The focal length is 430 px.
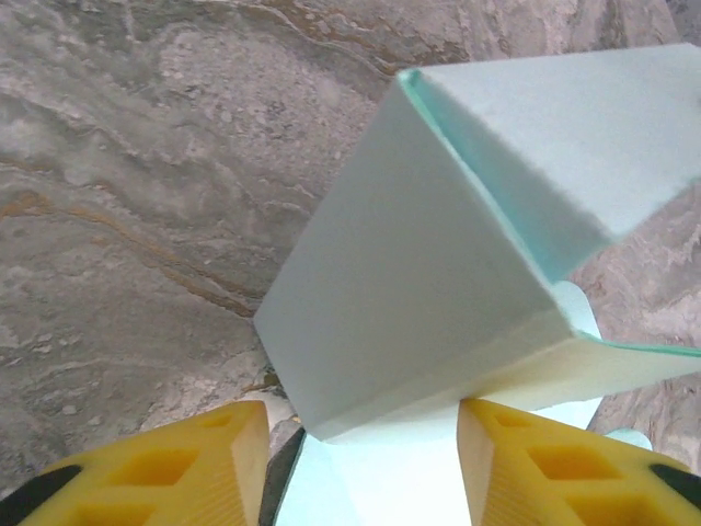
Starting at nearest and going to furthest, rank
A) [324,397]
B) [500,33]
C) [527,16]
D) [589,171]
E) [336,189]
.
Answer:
[589,171] → [336,189] → [324,397] → [500,33] → [527,16]

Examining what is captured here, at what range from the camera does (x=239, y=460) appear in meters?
0.073

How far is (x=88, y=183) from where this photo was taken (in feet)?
0.398

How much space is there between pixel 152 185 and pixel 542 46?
27.1 centimetres

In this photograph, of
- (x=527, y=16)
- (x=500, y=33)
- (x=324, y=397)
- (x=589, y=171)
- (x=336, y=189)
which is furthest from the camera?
(x=527, y=16)

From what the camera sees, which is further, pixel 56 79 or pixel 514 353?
pixel 56 79

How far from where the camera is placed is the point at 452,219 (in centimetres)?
6.3

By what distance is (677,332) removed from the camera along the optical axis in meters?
0.345

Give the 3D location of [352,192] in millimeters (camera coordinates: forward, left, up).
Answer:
(79, 1, 13)

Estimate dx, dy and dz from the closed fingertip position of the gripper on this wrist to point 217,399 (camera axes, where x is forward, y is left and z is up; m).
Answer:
(0.040, 0.044, -0.007)

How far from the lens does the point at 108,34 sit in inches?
5.13

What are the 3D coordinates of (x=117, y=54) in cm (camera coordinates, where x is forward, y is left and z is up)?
(13.1, 7.3, 6.4)

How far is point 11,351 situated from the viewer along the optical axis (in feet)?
0.349

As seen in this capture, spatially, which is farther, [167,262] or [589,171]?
[167,262]

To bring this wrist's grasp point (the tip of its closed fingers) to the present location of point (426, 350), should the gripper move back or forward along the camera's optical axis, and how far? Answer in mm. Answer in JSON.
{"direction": "back", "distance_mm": 17}

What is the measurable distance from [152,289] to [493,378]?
0.100 meters

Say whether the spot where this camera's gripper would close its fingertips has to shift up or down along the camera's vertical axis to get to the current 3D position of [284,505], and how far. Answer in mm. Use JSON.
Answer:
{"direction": "down", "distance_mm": 44}

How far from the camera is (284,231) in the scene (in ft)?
0.509

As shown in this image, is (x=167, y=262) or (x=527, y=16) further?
(x=527, y=16)

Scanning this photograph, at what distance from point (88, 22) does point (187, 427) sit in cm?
12.4

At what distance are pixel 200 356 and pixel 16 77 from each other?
92 mm

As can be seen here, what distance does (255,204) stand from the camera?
0.150 meters

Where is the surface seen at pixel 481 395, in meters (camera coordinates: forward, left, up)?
(0.092, -0.027, -0.028)

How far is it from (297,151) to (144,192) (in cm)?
5.8

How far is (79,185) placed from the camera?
120 millimetres

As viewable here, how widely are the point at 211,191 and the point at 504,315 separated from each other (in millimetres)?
111

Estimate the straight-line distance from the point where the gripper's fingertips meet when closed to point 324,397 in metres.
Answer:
0.024
